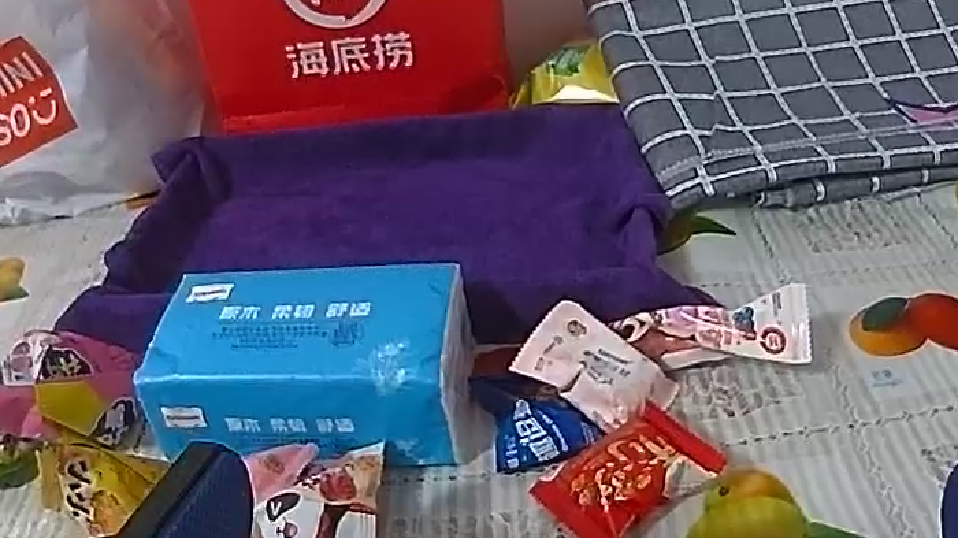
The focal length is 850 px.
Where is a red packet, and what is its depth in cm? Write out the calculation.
Location: (653, 459)
Edge pixels: (564, 525), (688, 430)
Span in the image = sqrt((688 - 564)^2 + (525 - 430)^2) = 156 px
Physical span ≈ 6.9 cm
Depth = focal length * physical span / span in the image = 850 * 6.9 / 156 = 37.6 cm
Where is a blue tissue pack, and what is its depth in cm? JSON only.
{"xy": [349, 355], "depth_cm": 36.0}
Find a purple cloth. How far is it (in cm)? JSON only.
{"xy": [548, 206], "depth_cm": 55.8}
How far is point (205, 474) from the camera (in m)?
0.10
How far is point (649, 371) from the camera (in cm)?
40.1
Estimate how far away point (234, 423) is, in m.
0.36
